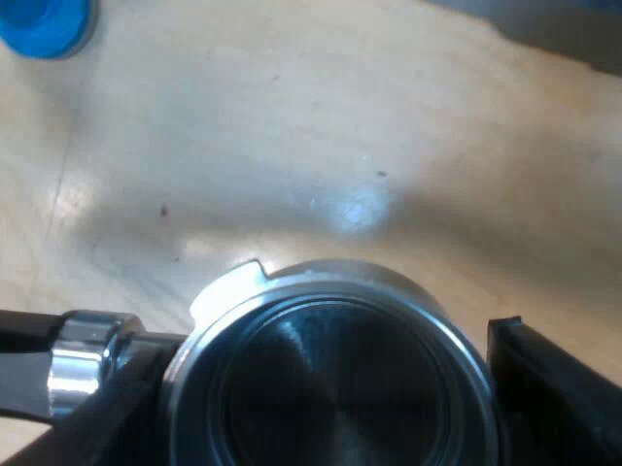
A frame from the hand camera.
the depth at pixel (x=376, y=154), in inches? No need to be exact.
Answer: 10 in
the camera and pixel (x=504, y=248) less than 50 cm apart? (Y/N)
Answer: Y
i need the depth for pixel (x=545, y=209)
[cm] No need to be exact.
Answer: 24 cm
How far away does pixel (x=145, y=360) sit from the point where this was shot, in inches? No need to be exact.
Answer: 4 in
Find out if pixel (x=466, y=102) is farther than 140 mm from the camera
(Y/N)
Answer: Y
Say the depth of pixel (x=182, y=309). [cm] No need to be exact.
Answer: 28 cm
